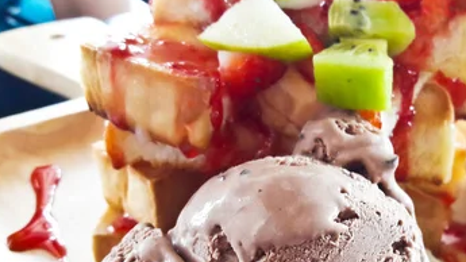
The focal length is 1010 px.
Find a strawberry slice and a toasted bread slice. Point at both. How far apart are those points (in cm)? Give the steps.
Strawberry slice: pixel (435, 7), depth ≈ 27.4 cm
Toasted bread slice: pixel (147, 96), depth ≈ 25.9 cm
Offset in the image plane ≈ 8.0 cm
Depth offset = 27.4 − 25.9 = 1.5 cm
Distance = √(offset in the image plane² + depth offset²) = √(8.0² + 1.5²) = 8.1 cm
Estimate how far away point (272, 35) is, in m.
0.251
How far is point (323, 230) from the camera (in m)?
0.220
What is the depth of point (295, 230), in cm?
21.9
